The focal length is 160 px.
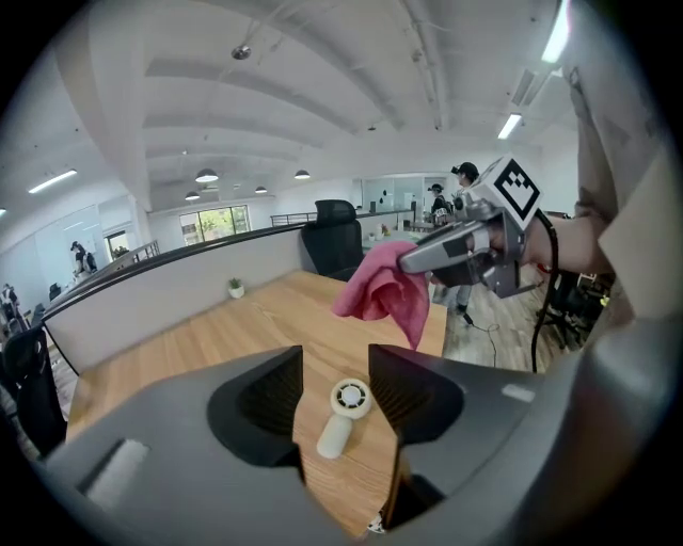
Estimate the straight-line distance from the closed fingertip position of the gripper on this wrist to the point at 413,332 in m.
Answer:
0.12

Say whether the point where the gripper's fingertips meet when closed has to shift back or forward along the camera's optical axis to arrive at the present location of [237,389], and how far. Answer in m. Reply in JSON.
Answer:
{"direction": "back", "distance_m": 0.067}

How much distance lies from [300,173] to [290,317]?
5.54 meters

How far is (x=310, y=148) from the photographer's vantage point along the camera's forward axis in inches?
202.47

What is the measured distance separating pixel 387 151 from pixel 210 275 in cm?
563.9

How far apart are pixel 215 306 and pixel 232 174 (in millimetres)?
6747

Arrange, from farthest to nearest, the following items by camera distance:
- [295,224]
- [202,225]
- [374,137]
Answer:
[202,225] > [374,137] > [295,224]

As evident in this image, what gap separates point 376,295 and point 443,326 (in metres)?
0.40

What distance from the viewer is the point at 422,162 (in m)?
3.94

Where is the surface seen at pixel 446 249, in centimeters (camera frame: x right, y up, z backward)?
(11.5, 2.3, -15.0)

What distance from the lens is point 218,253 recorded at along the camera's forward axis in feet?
1.96

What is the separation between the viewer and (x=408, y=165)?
164.06 inches

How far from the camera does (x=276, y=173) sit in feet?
20.03

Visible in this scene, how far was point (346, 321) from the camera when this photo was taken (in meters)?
0.51

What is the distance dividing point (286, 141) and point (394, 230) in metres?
4.73

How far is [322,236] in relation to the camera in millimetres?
1024

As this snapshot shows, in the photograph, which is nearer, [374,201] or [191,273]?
[191,273]

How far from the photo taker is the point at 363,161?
184.06 inches

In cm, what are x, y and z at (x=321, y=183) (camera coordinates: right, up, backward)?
(-56.8, 323.6, -553.4)

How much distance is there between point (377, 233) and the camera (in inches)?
63.45

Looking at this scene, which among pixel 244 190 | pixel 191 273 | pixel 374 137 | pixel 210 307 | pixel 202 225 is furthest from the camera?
pixel 244 190

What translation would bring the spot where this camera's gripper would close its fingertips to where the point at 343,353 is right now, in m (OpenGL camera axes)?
(0.008, -0.160, -0.277)

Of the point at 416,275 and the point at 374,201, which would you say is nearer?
the point at 416,275

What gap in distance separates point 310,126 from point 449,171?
4242 mm

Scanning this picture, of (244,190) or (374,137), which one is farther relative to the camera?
(244,190)

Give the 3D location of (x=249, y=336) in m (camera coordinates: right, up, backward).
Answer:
(-0.273, -0.205, -0.444)

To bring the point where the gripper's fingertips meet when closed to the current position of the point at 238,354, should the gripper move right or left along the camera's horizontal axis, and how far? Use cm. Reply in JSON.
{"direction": "left", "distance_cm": 28.1}
